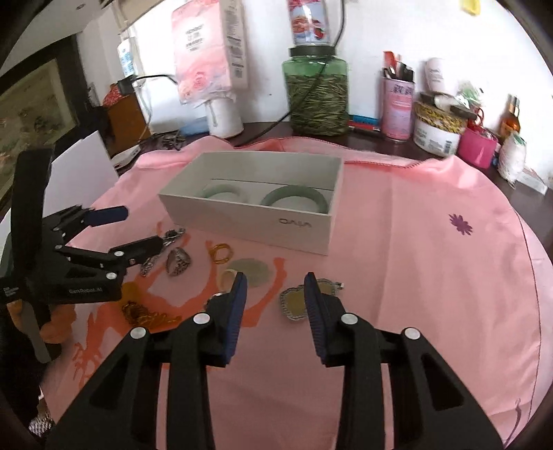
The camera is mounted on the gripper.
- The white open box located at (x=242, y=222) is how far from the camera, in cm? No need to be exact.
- 19cm.
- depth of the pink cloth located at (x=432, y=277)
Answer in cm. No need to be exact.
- 14cm or so.
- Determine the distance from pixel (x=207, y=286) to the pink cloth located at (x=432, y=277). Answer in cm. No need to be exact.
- It comes to 20cm.
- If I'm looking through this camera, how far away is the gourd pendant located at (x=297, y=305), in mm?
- It's about 145mm away.
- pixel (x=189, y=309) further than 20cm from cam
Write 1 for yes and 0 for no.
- 0
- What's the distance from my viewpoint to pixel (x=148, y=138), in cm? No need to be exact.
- Maybe 59cm.
